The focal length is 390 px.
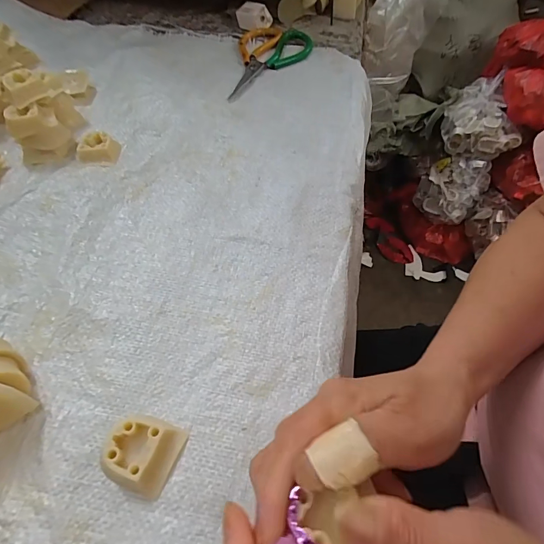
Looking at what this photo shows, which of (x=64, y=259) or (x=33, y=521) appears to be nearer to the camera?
(x=33, y=521)

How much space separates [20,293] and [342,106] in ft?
1.275

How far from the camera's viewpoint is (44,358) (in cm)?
29.3

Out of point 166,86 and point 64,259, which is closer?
point 64,259

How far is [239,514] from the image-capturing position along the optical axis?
161 mm

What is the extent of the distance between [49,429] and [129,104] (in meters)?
0.364

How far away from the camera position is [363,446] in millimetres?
159

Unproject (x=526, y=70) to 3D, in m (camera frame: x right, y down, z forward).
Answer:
(0.688, -0.543, 0.964)

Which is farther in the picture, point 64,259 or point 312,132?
point 312,132

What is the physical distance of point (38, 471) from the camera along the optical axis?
254 mm

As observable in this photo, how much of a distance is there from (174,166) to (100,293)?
155 millimetres

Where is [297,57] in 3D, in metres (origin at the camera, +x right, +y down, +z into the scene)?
(0.037, -0.304, 0.529)

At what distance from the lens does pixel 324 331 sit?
0.299 m

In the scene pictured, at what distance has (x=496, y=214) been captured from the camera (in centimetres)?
106.1

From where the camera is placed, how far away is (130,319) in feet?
1.013

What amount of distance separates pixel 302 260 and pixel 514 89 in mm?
1020

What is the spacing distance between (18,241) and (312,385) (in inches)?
10.89

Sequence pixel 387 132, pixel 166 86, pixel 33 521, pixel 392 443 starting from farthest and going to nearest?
pixel 387 132 → pixel 166 86 → pixel 33 521 → pixel 392 443

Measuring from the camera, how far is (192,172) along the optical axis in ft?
1.314

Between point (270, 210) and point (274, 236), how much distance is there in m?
0.032

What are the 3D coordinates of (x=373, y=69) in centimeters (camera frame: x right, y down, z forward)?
(26.7, -53.5, 97.3)

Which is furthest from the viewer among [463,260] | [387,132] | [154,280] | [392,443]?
[463,260]

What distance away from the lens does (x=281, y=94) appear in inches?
18.75
